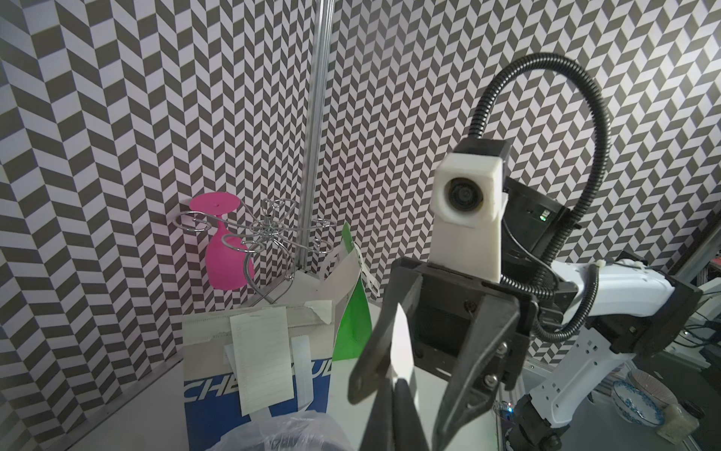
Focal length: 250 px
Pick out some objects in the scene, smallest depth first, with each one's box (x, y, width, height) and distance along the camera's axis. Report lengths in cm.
- clear plastic bag: [207, 411, 146, 40], 24.8 cm
- cardboard box: [183, 256, 177, 195], 34.2 cm
- pink wine glass: [190, 192, 65, 98], 48.4 cm

